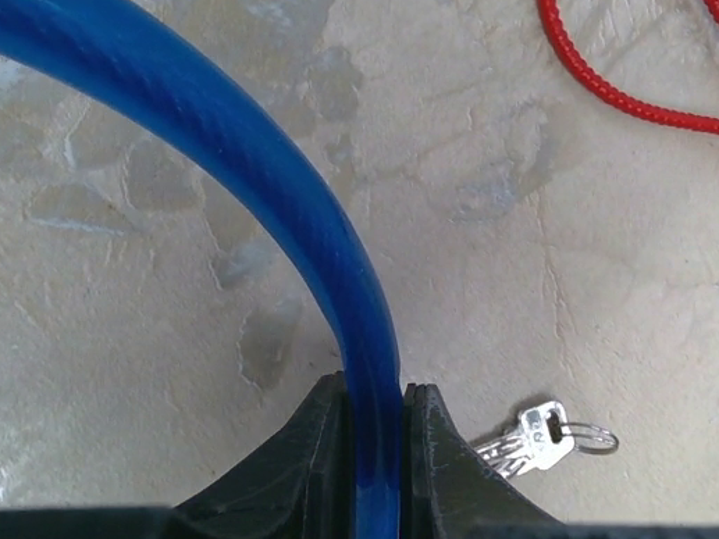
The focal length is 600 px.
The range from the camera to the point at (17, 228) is 0.14 meters.
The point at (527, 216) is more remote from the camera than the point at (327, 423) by 0.08 meters.
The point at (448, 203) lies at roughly 0.18 meters from the camera.
